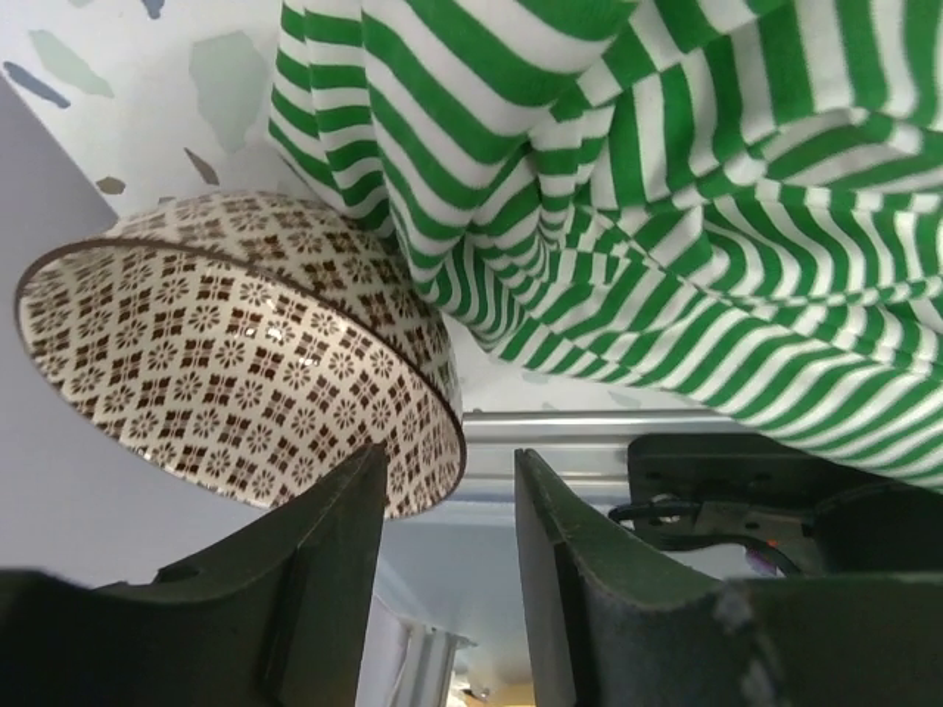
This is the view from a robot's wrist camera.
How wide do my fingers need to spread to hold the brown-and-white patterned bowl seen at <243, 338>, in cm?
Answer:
Approximately 10.5 centimeters.
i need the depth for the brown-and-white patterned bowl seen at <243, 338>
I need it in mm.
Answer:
Approximately 194 millimeters.
